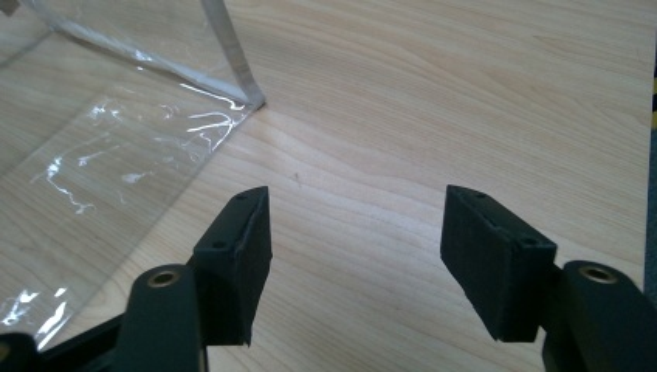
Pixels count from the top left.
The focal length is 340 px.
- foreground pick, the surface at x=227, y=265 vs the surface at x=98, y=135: The surface at x=227, y=265.
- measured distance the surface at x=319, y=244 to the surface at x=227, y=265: 4.5 inches.
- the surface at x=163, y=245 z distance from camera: 7.1 inches.
